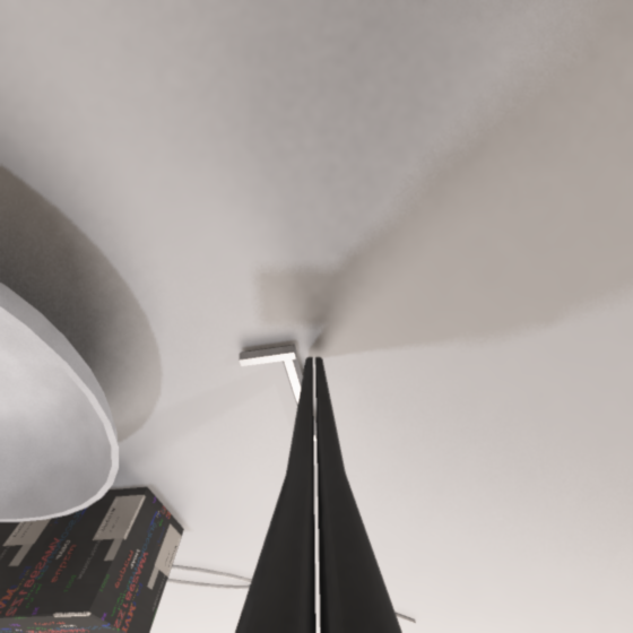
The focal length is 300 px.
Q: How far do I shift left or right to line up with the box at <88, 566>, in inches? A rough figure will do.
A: left by 5
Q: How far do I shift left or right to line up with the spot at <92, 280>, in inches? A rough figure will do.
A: left by 4
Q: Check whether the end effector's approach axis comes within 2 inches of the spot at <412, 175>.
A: No.
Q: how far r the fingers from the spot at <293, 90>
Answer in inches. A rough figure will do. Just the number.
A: 4
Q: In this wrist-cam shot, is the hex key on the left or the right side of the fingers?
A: left
